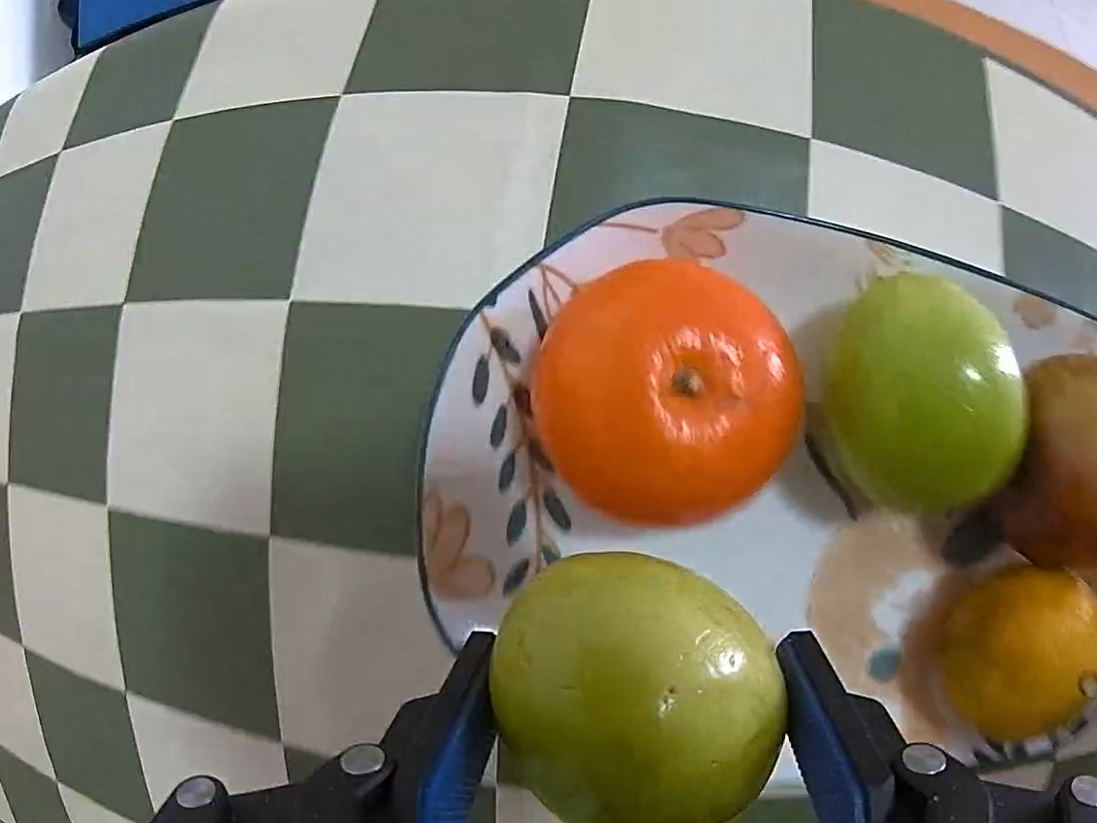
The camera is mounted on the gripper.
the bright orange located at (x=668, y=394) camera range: 4.5 in
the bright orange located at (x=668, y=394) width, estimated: 2.3 in
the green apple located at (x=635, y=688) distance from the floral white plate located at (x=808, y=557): 3.9 in
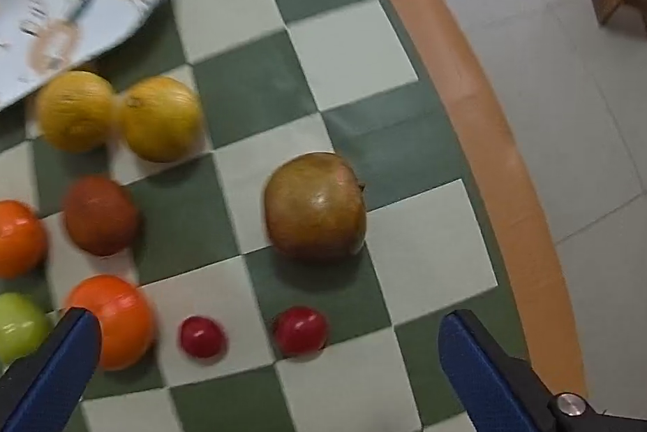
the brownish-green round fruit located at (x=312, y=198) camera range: 9.0 in
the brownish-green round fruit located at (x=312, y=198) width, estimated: 2.2 in
